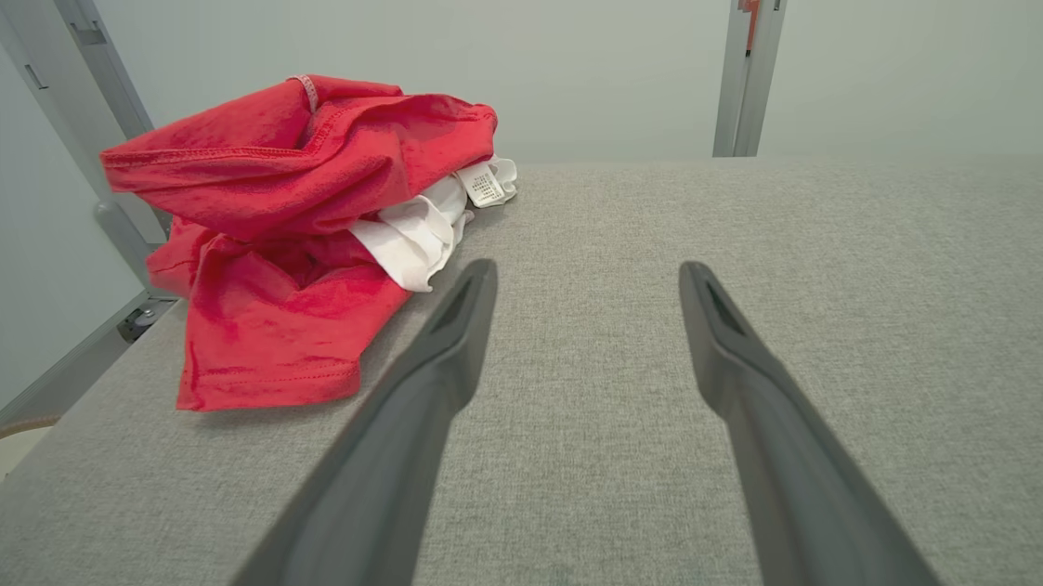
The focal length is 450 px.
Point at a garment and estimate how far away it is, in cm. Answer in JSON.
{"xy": [319, 150], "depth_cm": 25.5}
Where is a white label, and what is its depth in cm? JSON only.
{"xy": [476, 175], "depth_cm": 34.3}
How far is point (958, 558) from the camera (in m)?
0.158
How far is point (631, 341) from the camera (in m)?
0.244
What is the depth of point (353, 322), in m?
0.236
